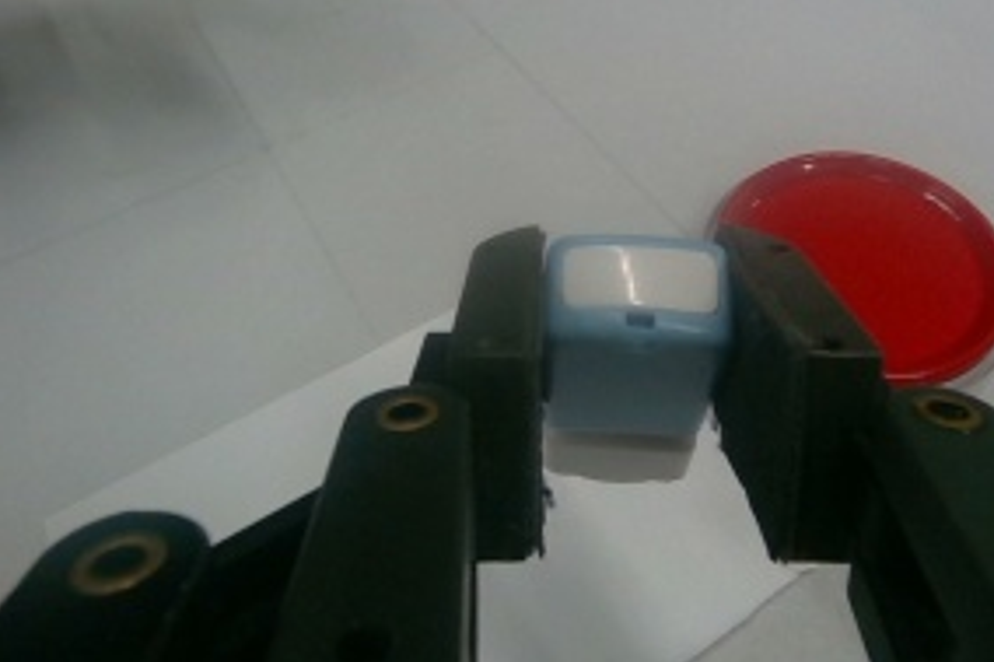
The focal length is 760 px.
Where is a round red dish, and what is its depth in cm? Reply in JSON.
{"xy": [904, 250], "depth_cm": 20.0}
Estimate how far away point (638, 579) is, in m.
0.165
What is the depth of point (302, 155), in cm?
25.7
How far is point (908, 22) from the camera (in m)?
0.282
